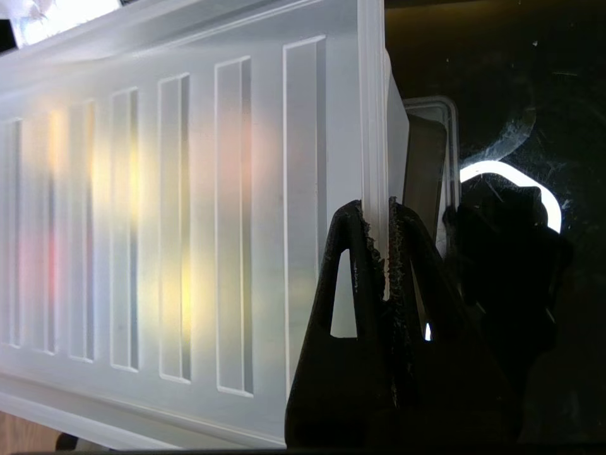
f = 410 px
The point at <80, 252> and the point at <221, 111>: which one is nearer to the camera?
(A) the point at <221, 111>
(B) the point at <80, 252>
A
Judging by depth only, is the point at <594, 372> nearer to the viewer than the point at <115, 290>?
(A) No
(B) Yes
B
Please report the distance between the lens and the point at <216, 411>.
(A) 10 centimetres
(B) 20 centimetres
B
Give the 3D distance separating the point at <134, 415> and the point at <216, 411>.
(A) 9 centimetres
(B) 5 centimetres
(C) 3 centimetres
B
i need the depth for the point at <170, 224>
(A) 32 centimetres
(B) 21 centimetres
B
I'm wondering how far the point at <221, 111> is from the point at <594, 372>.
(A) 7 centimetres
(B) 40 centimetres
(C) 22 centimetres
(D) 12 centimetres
C
